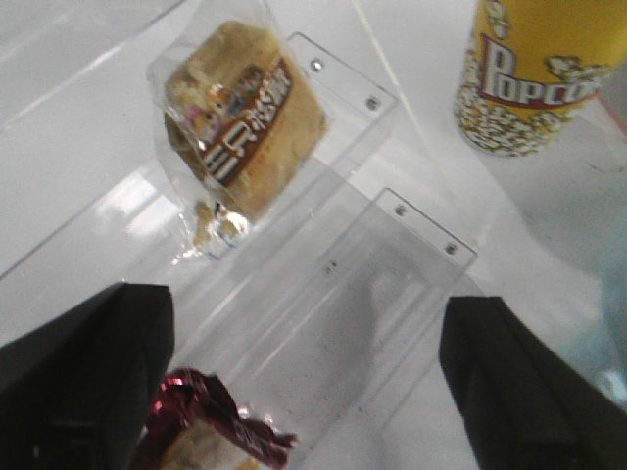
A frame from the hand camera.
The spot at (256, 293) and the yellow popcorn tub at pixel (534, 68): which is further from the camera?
spot at (256, 293)
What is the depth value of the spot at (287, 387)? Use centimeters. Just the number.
32.4
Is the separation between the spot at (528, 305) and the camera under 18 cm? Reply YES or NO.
NO.
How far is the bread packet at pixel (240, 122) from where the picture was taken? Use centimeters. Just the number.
20.7
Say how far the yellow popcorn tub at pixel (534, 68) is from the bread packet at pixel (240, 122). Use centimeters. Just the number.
20.5
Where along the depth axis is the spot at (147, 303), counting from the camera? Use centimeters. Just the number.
10.2
